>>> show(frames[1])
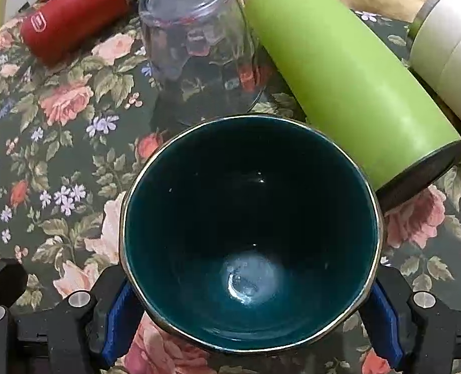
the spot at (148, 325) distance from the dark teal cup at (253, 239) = 0.087 meters
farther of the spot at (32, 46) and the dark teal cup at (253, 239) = The spot at (32, 46)
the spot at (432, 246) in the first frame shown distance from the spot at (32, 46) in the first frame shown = 0.358 meters
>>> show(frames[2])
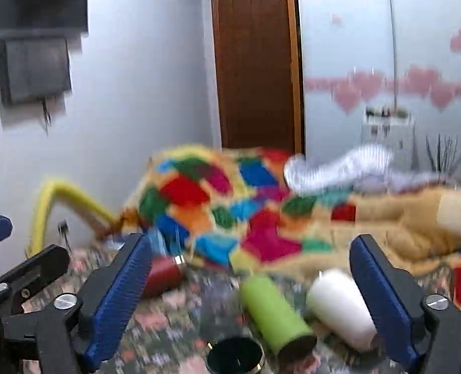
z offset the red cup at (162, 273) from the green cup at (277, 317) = 0.155 meters
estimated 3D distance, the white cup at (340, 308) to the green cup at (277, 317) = 0.095 meters
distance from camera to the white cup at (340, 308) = 0.418 meters
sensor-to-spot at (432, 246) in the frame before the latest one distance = 0.152 meters
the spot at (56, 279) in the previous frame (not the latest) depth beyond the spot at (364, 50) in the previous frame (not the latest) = 0.044 meters
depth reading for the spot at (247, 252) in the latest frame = 0.822 meters
